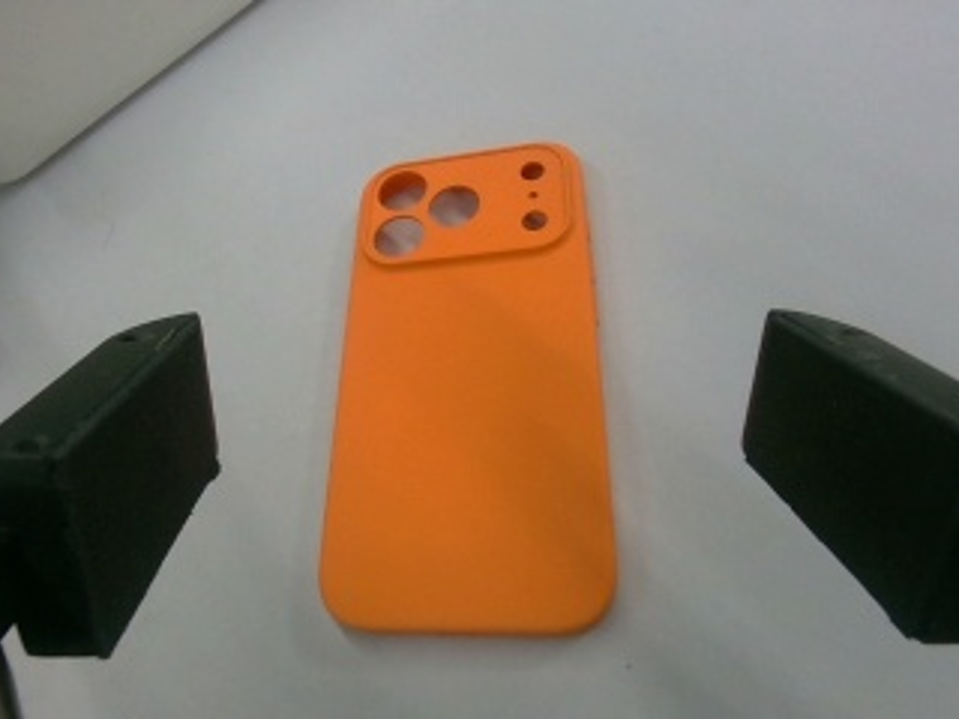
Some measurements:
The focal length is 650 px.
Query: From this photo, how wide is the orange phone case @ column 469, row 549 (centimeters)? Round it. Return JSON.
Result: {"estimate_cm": 7}
